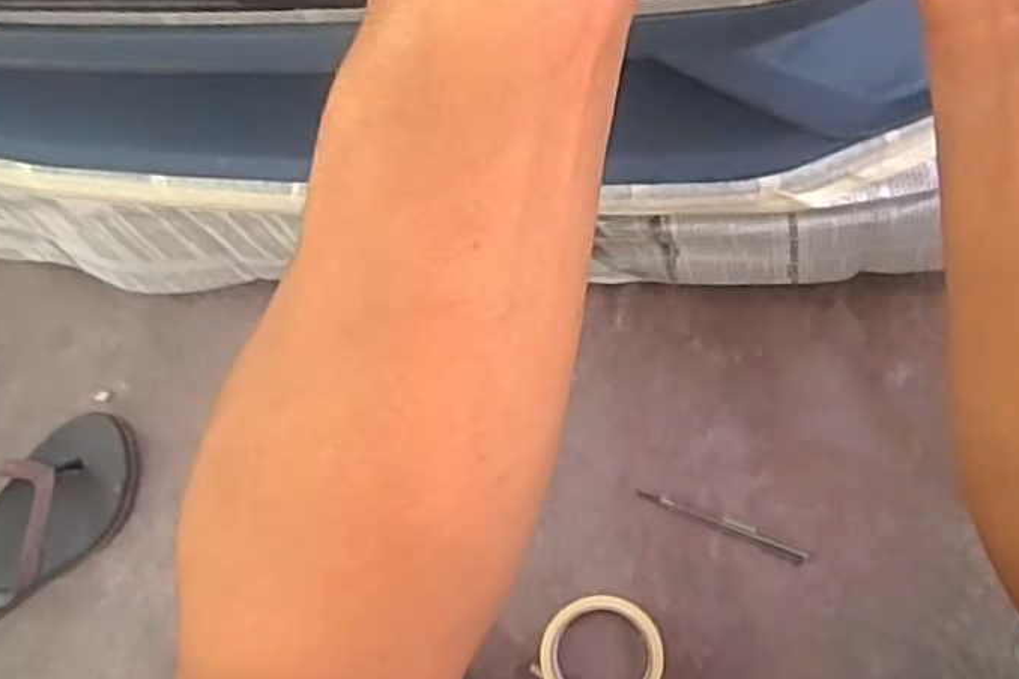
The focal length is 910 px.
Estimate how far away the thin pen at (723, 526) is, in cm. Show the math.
Edge pixels: (637, 488), (808, 560)
True span parallel to the image plane ≈ 15.2 cm
Span in pixels = √((808 − 637)² + (560 − 488)²) = 186 px
Depth = focal length × true span / span in pixels = 910 × 15.2 / 186 = 74.4 cm
